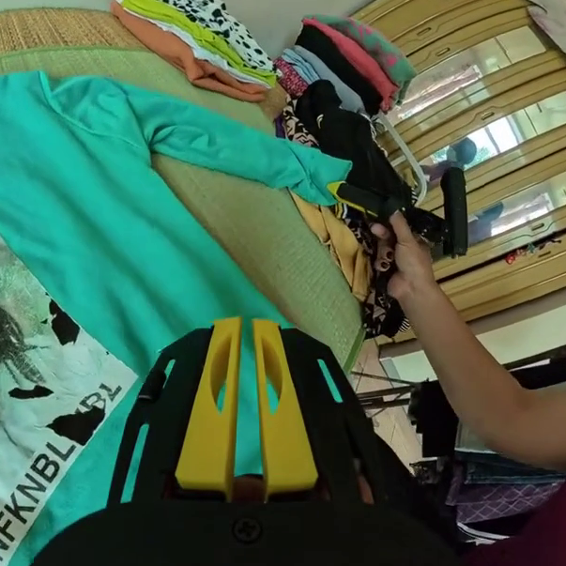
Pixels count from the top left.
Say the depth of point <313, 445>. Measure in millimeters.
65mm
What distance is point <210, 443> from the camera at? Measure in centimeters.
6.1cm
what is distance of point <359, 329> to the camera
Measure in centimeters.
49.1cm
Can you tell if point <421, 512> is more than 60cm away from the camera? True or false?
false
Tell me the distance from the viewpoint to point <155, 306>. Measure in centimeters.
21.7cm
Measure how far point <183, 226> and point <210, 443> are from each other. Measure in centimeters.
25.4cm
